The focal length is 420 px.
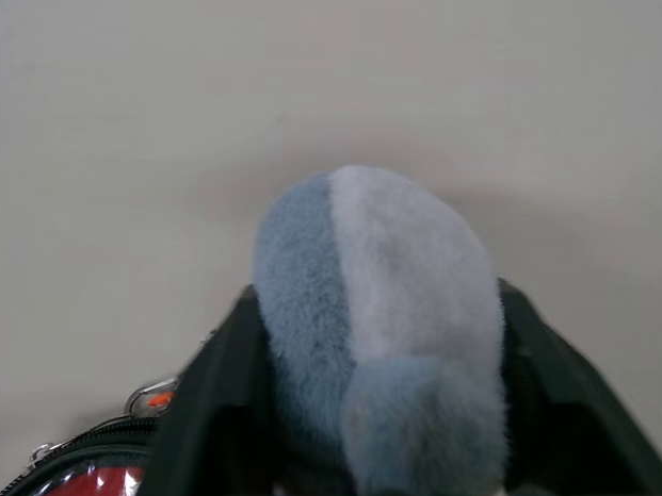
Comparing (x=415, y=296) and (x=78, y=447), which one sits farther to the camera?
(x=78, y=447)

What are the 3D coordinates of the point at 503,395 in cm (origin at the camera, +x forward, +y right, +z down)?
(6.7, 2.8, 2.4)

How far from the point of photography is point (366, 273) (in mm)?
68

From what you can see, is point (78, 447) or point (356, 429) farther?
point (78, 447)

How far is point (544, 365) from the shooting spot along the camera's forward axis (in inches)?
2.64

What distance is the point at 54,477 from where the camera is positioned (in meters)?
0.127

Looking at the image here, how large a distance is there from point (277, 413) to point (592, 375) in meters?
0.052

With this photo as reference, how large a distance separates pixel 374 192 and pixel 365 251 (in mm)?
13

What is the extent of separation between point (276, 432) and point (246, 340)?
0.052 feet

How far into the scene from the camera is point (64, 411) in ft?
0.471

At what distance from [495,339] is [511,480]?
22 mm

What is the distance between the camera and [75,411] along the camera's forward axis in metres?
0.143

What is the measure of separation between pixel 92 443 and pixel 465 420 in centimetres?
12.1

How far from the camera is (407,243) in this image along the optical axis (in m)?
0.072

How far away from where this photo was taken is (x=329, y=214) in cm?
7.6

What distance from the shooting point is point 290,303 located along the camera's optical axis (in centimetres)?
7.2

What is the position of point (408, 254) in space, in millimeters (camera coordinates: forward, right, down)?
(70, 13, 1)

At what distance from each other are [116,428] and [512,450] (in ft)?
0.384

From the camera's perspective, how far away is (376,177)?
0.081 meters

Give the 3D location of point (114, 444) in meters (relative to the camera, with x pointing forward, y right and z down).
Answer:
(0.126, -0.066, 0.060)
